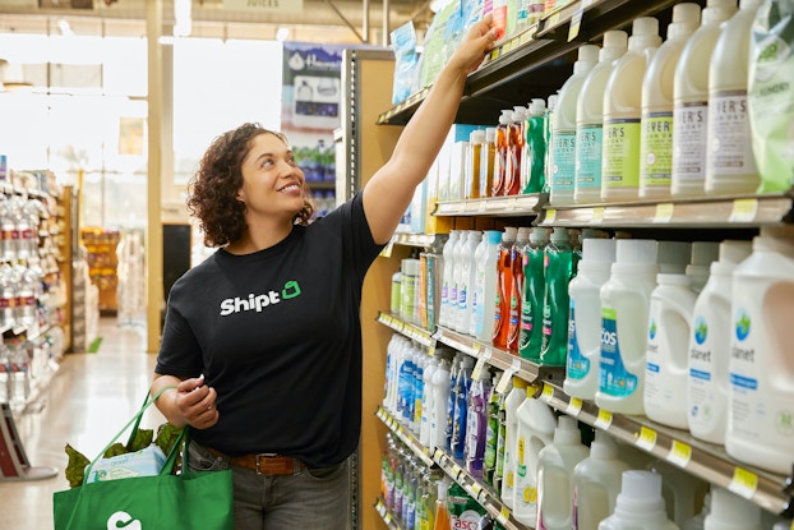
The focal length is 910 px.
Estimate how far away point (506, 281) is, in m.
2.730
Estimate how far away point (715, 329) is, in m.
1.582
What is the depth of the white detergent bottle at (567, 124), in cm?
219.5
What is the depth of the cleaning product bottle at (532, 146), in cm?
255.7
